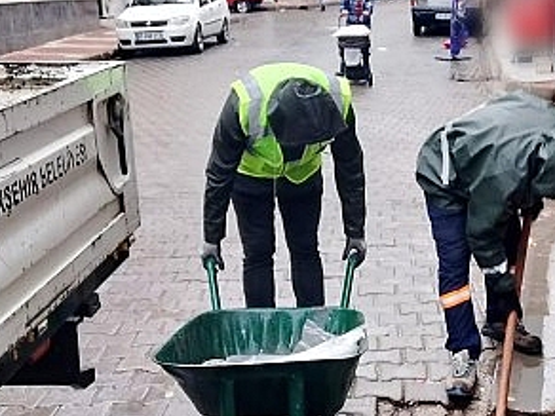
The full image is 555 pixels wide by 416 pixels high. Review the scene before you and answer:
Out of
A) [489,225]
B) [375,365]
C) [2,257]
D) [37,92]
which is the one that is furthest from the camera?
[375,365]

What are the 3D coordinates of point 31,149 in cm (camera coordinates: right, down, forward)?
(-70, -17, 291)

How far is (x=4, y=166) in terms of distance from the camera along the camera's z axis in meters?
2.74

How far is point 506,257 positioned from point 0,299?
7.30 ft

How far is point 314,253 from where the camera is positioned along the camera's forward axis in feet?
15.1

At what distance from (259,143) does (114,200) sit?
689 millimetres

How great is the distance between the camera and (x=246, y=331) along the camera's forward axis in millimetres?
3484

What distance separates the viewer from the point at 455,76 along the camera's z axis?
15479 mm

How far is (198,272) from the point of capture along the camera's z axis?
248 inches

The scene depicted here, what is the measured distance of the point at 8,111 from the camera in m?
2.73

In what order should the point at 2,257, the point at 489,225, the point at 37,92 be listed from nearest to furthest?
the point at 2,257 → the point at 37,92 → the point at 489,225

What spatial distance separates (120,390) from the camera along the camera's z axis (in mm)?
4612

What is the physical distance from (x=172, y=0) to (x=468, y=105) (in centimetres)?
921

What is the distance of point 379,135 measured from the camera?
10753 mm

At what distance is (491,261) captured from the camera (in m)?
3.89

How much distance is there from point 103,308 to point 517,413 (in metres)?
2.54

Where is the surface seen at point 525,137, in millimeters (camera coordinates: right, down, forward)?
(959, -273, 3738)

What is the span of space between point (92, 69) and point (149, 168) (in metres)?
5.94

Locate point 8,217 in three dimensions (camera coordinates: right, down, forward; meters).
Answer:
(-0.72, 0.03, 2.73)

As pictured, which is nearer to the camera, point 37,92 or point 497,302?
point 37,92

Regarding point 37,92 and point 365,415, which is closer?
point 37,92

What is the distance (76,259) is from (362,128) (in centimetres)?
831
